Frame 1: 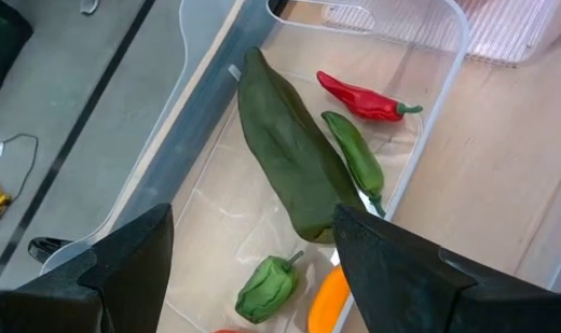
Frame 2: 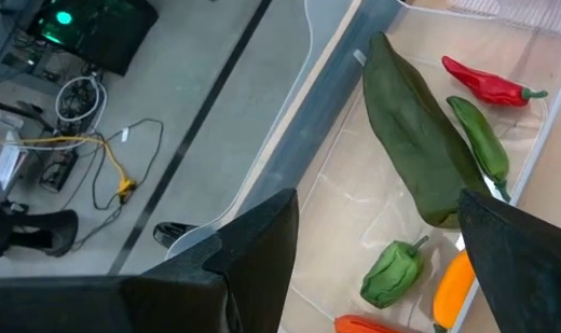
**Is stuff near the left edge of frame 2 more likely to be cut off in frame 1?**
yes

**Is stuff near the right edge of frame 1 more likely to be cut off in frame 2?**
yes

